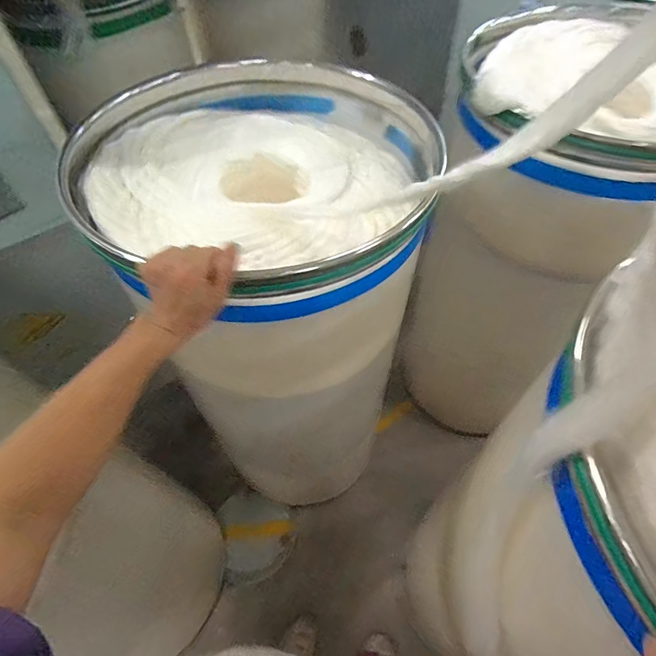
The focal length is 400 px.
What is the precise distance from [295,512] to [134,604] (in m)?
0.479

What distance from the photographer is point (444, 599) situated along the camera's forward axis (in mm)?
986

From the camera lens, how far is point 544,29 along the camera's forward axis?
84.0 cm

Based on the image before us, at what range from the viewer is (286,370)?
0.605 meters

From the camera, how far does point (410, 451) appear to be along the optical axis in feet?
4.477

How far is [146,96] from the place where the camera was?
0.668 m

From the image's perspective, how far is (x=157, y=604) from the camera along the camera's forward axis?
1.041 m

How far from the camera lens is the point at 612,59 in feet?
0.892

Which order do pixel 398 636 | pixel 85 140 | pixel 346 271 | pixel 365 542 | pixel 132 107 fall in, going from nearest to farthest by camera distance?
pixel 346 271
pixel 85 140
pixel 132 107
pixel 398 636
pixel 365 542

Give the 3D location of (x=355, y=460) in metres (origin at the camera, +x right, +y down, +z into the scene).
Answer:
(0.092, 0.434, 1.283)

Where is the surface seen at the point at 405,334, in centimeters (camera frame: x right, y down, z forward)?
(27.1, 2.5, 138.0)

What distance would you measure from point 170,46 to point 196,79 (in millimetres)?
924

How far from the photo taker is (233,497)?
1.189 m

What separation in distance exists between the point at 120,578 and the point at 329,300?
1013 mm

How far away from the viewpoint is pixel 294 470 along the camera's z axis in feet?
4.032

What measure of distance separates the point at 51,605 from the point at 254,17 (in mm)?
1925

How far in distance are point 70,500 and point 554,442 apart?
393mm

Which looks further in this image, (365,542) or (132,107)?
(365,542)

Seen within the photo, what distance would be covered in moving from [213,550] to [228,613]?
173mm

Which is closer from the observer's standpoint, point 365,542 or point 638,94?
point 638,94

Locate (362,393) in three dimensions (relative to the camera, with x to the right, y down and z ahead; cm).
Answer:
(11.2, 21.3, 127.2)

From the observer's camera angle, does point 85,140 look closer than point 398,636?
Yes

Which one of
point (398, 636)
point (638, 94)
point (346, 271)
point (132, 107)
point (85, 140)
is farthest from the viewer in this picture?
point (398, 636)
